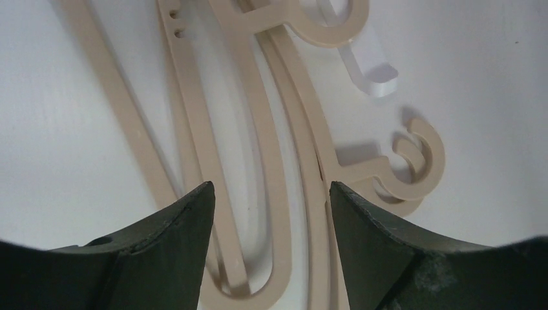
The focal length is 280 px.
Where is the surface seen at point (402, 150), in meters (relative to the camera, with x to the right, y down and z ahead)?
(0.125, -0.005, 0.273)

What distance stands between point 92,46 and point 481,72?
1.249ft

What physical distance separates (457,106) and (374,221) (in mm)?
274

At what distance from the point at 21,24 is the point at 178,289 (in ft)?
0.768

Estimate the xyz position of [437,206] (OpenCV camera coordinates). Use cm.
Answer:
(16.8, 5.2, 28.6)

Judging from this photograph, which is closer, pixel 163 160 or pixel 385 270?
pixel 385 270

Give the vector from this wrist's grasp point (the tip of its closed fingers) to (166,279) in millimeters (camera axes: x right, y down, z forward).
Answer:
(-32, 20, -65)

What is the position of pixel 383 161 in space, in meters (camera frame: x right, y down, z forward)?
(0.103, 0.005, 0.263)

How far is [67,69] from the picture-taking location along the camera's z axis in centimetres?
20.7

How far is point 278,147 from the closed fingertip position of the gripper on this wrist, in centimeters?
8.4

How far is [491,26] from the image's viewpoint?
31.0cm

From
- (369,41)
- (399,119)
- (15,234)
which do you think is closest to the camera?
(15,234)

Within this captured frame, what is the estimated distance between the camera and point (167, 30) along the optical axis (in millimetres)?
218

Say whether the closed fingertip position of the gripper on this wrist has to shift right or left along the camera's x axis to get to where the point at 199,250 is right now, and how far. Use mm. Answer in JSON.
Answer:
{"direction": "left", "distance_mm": 31}

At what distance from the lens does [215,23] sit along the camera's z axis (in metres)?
0.234

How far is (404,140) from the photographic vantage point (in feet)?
0.895

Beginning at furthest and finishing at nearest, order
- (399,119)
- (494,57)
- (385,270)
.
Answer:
1. (494,57)
2. (399,119)
3. (385,270)

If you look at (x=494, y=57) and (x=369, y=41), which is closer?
(x=369, y=41)

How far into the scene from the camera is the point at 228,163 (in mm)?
235

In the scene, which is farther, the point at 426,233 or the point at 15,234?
the point at 15,234

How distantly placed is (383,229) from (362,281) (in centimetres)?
2.5

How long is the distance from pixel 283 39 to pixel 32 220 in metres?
0.239

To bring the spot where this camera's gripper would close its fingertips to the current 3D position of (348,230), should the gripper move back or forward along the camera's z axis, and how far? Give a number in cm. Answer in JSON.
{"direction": "back", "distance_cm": 3.7}

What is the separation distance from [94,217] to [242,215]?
113mm

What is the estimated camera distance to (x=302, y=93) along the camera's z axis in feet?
0.799

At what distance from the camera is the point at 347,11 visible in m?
0.251

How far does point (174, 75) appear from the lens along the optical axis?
0.224 metres
